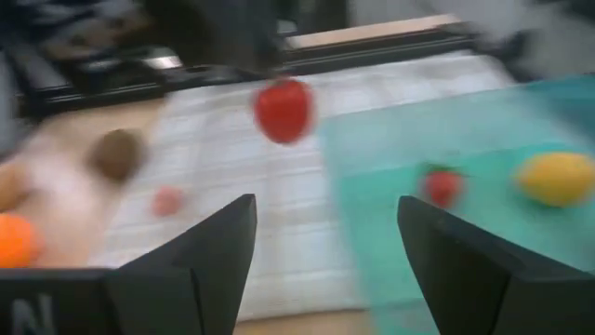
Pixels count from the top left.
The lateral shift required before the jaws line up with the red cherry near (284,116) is 1.5cm left.
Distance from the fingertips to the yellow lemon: 22.7cm.
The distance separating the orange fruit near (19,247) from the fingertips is 30.9cm.
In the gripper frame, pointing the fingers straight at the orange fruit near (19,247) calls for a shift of 25.9cm left and 10.7cm down.
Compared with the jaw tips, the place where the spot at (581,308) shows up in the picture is lower.
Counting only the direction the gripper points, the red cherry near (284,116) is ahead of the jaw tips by 1.6cm.
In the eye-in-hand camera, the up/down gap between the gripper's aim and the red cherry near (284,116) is 3.3cm up.
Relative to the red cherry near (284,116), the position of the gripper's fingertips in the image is lower.
